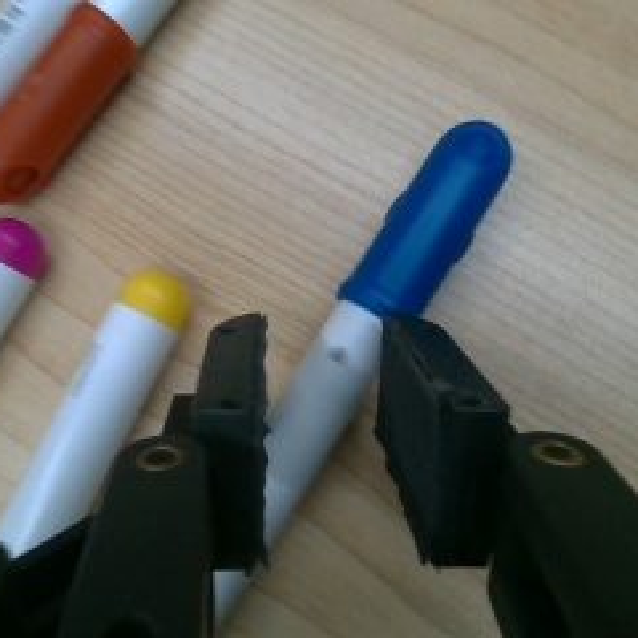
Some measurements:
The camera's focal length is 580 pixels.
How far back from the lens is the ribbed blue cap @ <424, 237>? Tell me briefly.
Roughly 4 inches.
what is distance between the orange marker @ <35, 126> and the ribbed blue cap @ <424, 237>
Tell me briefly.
I'd say 3 inches.
